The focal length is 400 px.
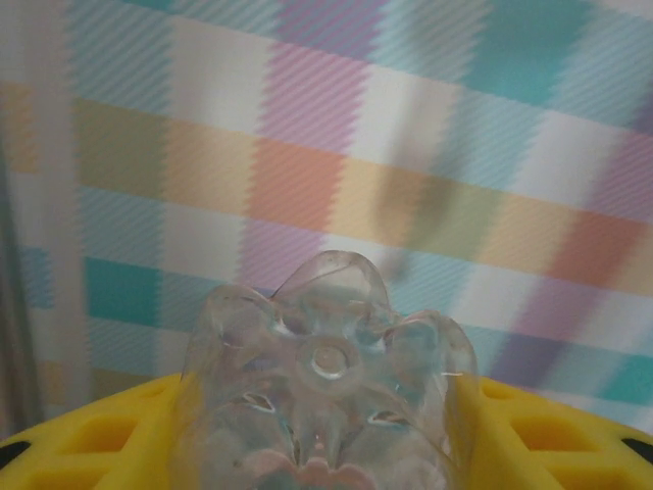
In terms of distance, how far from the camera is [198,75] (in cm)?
36.1

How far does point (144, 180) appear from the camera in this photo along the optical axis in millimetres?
407

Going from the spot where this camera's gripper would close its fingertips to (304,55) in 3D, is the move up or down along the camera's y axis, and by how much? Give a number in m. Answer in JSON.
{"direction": "up", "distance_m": 0.205}

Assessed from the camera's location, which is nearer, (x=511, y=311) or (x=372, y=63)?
(x=372, y=63)

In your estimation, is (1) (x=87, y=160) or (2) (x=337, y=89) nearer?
(2) (x=337, y=89)

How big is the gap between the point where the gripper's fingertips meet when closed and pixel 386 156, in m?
0.34

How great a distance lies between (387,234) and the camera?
0.44m

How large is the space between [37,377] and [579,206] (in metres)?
0.70

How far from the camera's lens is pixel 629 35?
0.35 m

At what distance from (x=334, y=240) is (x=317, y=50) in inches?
7.51

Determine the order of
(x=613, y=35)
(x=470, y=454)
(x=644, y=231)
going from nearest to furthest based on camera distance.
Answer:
(x=470, y=454) < (x=613, y=35) < (x=644, y=231)

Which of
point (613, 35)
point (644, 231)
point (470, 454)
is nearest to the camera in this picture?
point (470, 454)

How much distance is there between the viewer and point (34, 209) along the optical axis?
42.0 centimetres

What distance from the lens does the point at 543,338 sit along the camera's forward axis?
1.694 ft

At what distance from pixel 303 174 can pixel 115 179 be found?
192 millimetres

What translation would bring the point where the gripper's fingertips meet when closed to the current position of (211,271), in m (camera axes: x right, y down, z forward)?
(-0.126, -0.007, 0.368)

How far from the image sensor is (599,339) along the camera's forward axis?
518mm

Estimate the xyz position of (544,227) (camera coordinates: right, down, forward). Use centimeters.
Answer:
(24.6, -2.1, 43.8)

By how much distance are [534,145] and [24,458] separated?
0.44 m

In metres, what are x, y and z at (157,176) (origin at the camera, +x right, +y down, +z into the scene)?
(-0.166, -0.071, 0.406)

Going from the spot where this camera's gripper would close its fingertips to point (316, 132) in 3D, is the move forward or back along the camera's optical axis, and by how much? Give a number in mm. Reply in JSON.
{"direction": "forward", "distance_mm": 294}

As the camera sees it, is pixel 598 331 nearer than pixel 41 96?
No

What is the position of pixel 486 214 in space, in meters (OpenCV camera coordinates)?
(0.178, -0.034, 0.431)

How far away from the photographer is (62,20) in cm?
33.9

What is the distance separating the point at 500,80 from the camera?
1.202 feet

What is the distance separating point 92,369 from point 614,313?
26.80 inches

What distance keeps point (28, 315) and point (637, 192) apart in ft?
2.32
